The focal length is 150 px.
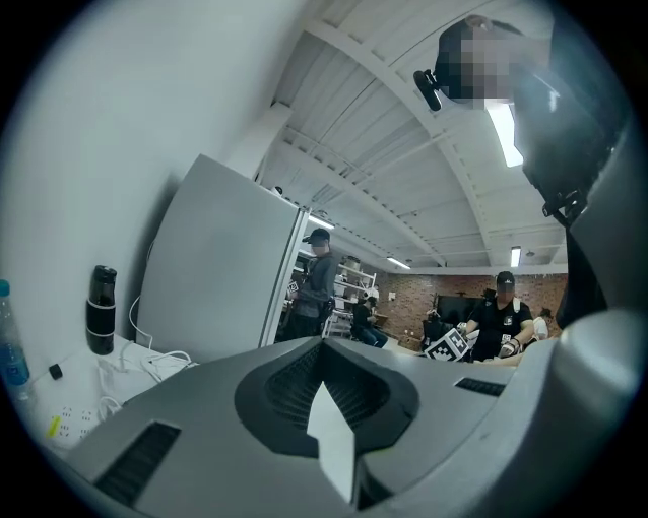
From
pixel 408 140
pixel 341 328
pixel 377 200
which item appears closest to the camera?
pixel 408 140

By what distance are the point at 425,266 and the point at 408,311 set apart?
1.473 metres

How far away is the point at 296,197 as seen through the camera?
3284mm

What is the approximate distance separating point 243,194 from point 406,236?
11.354 ft

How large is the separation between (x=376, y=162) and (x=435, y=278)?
377.0cm

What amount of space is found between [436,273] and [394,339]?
7.640 ft

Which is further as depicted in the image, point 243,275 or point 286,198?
point 286,198

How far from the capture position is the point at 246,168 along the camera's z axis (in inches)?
43.44

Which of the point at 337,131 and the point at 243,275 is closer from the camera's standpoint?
the point at 243,275

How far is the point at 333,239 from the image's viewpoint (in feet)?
14.457

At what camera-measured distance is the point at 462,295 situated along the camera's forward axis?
322.7cm

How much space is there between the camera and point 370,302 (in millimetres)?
3064

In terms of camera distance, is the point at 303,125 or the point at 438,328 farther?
the point at 438,328

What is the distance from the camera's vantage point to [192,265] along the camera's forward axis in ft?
1.479

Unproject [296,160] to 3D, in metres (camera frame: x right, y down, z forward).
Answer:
(-0.413, -1.454, 2.029)

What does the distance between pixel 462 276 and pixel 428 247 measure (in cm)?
136.2

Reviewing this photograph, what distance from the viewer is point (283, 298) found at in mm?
662

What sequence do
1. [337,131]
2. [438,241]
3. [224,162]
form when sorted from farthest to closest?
[438,241]
[337,131]
[224,162]

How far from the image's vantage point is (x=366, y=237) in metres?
4.302

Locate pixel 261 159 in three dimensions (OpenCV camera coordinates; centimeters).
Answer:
(-56.0, -89.1, 118.3)

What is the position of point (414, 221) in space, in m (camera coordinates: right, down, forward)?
(1.903, -0.778, 2.899)

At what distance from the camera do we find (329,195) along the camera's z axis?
2.919 metres

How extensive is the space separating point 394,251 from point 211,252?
188.32 inches
